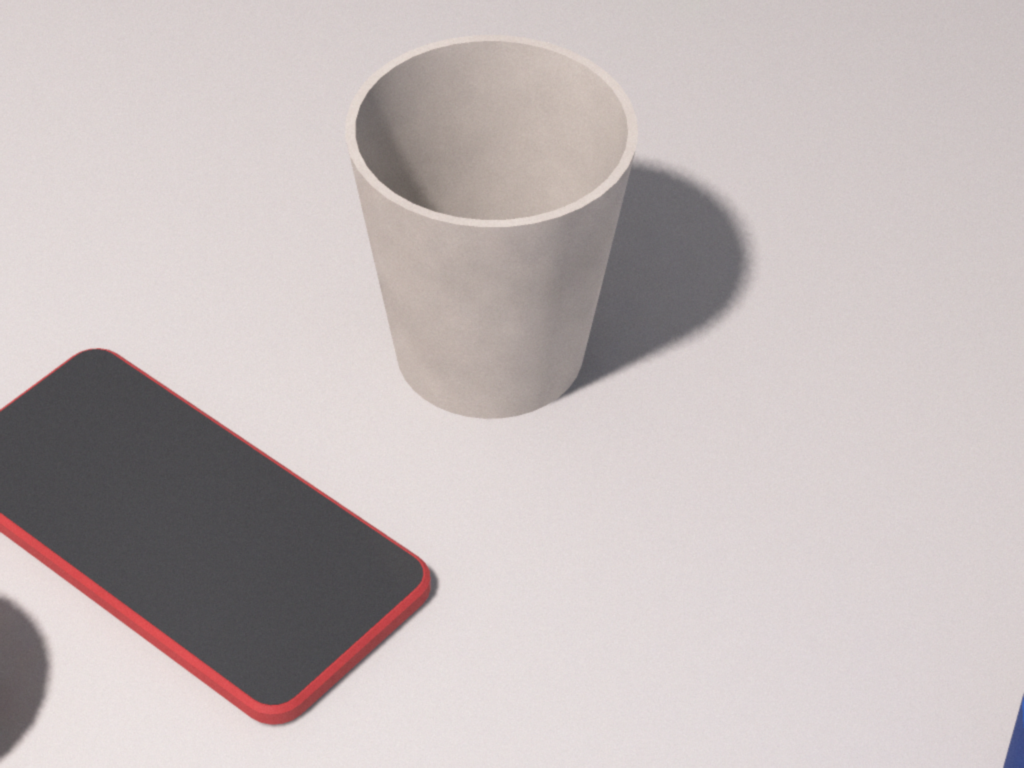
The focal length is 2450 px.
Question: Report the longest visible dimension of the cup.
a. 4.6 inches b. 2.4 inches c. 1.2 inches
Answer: a.

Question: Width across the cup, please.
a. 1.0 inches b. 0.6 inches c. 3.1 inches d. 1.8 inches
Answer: c.

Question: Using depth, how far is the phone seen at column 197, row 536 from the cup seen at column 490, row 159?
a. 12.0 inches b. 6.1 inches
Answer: b.

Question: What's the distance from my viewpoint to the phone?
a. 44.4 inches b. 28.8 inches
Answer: b.

